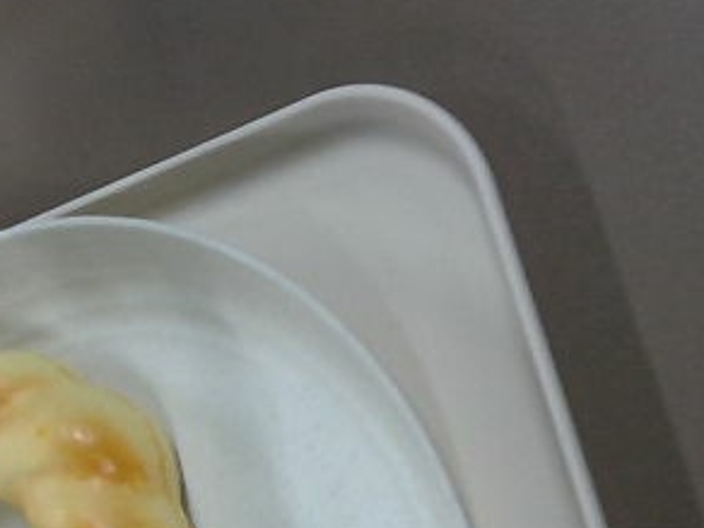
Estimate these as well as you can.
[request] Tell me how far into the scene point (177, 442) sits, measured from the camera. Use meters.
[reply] 0.261 metres
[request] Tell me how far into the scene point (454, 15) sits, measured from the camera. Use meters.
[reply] 0.254 metres
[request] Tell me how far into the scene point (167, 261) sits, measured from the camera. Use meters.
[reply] 0.259 metres
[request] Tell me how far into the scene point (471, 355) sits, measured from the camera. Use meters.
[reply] 0.243 metres
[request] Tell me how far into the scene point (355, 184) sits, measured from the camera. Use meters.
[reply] 0.258 metres
